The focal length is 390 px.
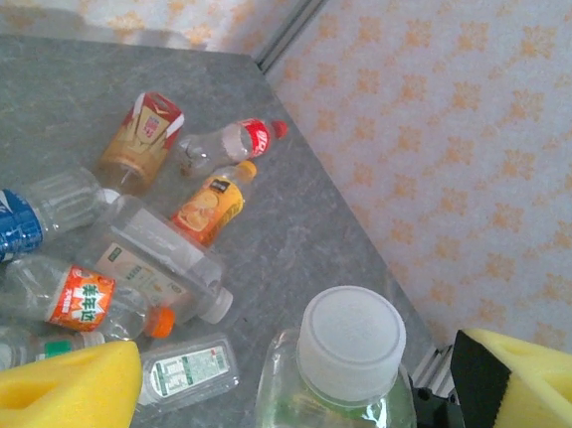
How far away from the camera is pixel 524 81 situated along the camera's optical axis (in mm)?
601

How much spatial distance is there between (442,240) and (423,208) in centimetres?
7.2

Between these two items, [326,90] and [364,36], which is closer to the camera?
[364,36]

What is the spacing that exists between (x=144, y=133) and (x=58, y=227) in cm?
15.4

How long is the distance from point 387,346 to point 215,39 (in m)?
0.745

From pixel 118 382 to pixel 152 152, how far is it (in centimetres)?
42.3

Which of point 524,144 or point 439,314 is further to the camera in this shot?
point 439,314

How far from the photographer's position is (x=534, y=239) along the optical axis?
2.133 ft

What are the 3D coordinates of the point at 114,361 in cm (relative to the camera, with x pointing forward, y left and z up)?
(8.3, 3.6, -3.1)

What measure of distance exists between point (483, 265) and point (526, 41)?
383 millimetres

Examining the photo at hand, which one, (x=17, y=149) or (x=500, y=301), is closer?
(x=17, y=149)

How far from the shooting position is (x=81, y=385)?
7.1 cm

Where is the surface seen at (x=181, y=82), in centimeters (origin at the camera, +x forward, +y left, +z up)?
(66.2, 17.8, 22.4)

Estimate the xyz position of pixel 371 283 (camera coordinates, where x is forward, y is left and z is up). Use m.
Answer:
(0.710, -0.155, -0.126)

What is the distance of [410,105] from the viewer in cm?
72.0

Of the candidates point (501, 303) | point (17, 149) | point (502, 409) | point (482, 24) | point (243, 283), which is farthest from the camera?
point (501, 303)

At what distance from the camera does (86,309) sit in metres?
0.351

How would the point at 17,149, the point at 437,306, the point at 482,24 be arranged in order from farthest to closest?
the point at 437,306 > the point at 482,24 > the point at 17,149

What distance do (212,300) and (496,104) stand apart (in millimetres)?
550

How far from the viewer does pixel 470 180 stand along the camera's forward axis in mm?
690

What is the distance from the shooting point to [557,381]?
7.0cm

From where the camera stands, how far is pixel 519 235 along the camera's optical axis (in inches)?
26.10

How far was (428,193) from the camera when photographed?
0.742m
